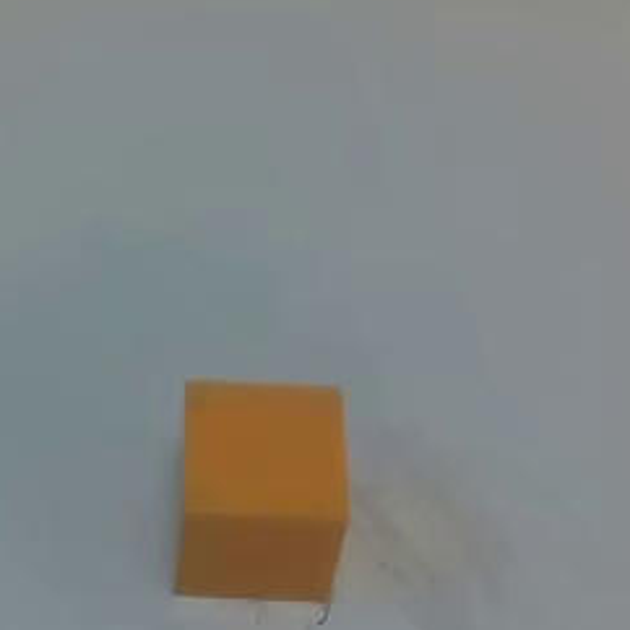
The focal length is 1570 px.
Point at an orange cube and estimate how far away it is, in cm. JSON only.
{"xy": [266, 485], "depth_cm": 37.3}
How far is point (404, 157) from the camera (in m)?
0.498
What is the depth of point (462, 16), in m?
0.536
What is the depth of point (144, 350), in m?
0.452
